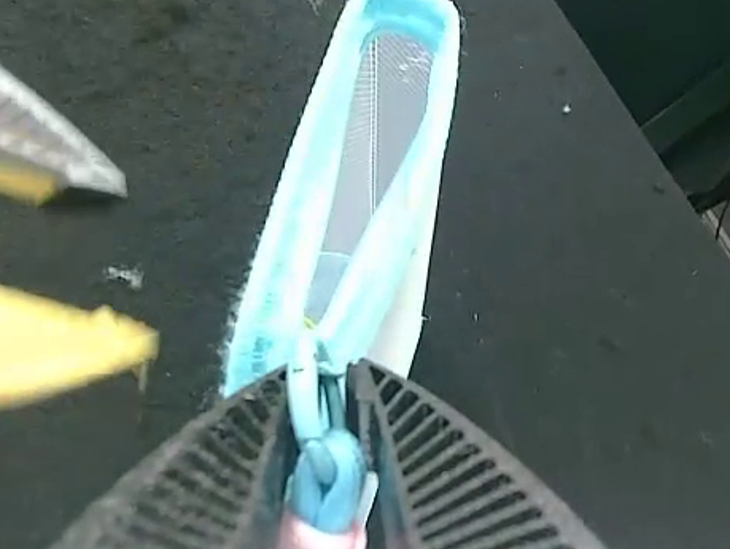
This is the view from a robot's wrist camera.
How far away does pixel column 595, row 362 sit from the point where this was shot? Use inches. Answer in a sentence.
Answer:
Relative to the camera, pixel column 595, row 362 sits at a depth of 16.0 in.
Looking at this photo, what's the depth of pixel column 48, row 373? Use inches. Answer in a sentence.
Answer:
Looking through the camera, pixel column 48, row 373 is about 5.3 in away.
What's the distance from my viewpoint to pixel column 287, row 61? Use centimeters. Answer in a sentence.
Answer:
Pixel column 287, row 61 is at a depth of 40.5 cm.
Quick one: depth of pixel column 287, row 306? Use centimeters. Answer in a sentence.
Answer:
The distance from the camera to pixel column 287, row 306 is 14.9 cm.
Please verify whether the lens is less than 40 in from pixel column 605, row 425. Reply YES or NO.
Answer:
YES
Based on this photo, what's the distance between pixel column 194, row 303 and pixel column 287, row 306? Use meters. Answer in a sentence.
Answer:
Pixel column 194, row 303 and pixel column 287, row 306 are 0.200 m apart.
